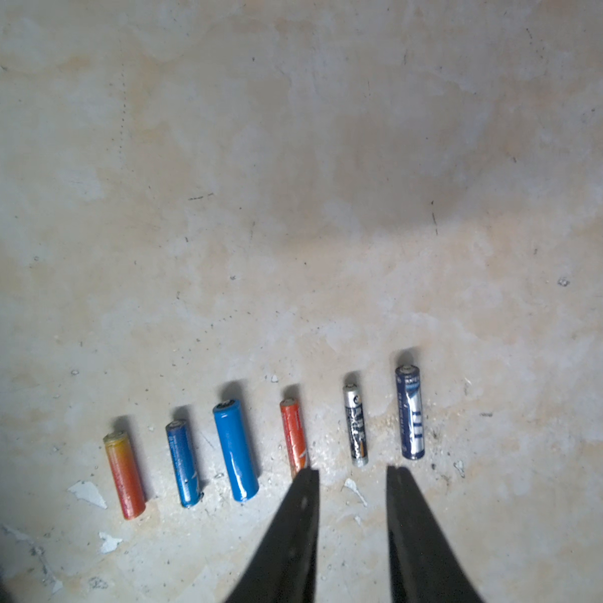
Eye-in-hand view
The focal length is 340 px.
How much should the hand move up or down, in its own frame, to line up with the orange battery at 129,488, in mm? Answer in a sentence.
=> Move 74 mm down.
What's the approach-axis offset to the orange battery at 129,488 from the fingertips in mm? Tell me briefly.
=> 52 mm more.
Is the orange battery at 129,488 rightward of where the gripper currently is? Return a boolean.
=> False
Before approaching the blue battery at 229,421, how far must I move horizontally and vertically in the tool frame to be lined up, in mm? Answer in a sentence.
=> The gripper should go 57 mm left and 44 mm down.
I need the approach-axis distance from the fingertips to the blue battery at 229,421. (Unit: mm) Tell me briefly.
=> Roughly 66 mm ahead of the tips.
